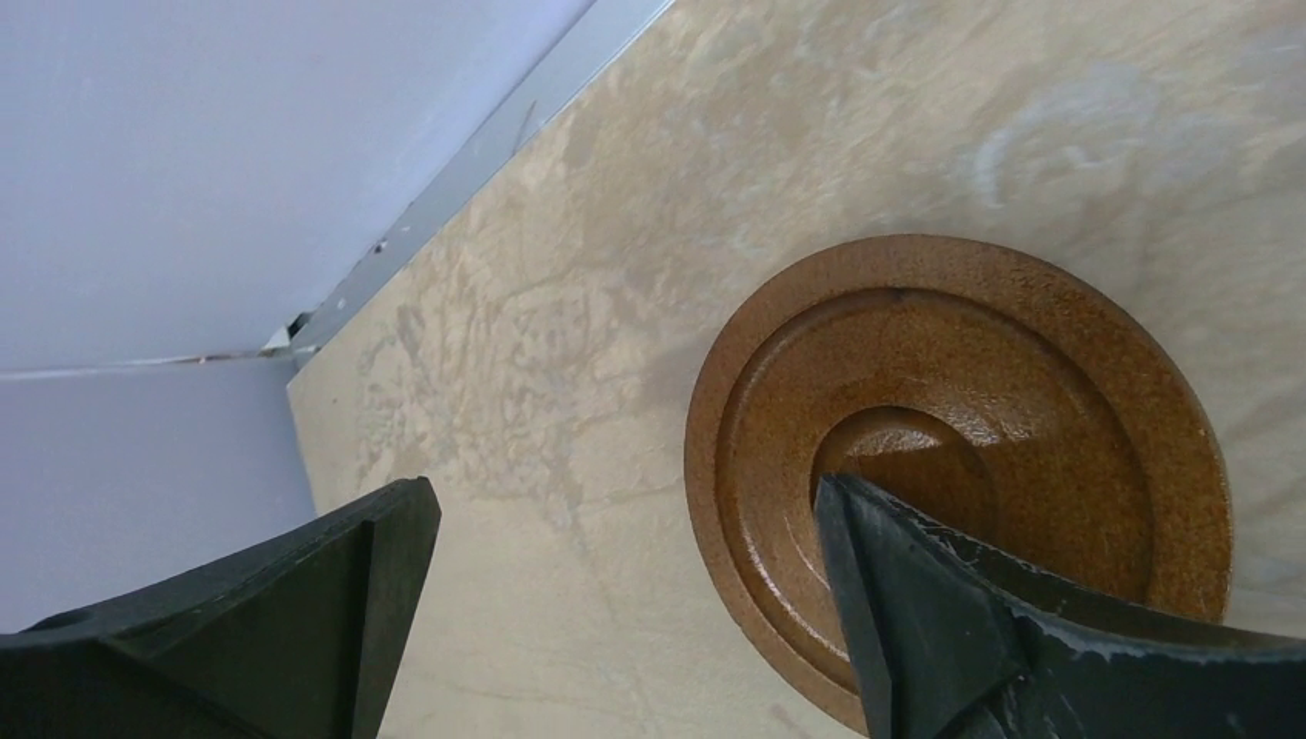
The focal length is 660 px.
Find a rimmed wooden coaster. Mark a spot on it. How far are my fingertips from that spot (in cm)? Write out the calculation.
Where the fingertips would meet: at (628, 488), depth ≈ 14.8 cm
Rimmed wooden coaster: at (927, 365), depth ≈ 13.2 cm
Ahead = object depth − fingertip depth = 13.2 − 14.8 = -1.6 cm
Right of the fingertips ≈ 6.1 cm
Down from the fingertips ≈ -2.7 cm
Total distance = √(ahead² + right² + down²) = √((-1.6)² + 6.1² + (-2.7)²) = 6.9 cm
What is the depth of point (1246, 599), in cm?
10.9
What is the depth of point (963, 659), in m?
0.079
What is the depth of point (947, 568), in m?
0.087
